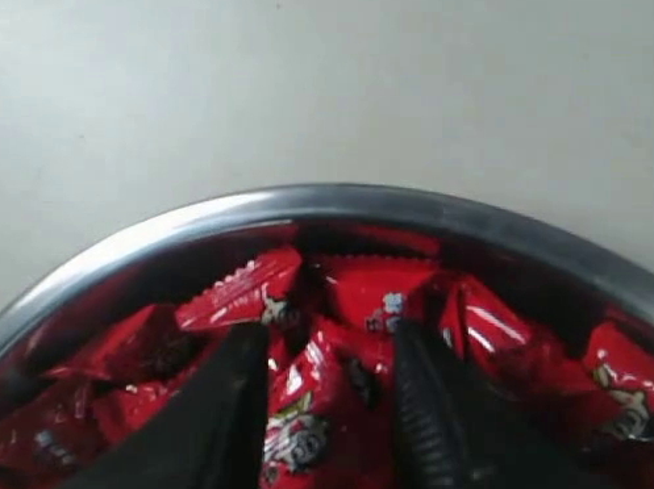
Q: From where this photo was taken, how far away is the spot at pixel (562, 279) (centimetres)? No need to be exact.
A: Close to 12 centimetres.
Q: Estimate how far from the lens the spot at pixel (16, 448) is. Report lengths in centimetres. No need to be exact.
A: That's 16 centimetres.
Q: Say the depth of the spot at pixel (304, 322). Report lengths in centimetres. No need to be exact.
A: It's 15 centimetres away.
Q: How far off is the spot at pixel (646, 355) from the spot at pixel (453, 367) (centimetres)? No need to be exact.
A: That's roughly 5 centimetres.
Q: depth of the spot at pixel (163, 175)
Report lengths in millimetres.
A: 186 millimetres.
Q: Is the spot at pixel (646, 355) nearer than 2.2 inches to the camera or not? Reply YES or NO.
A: NO
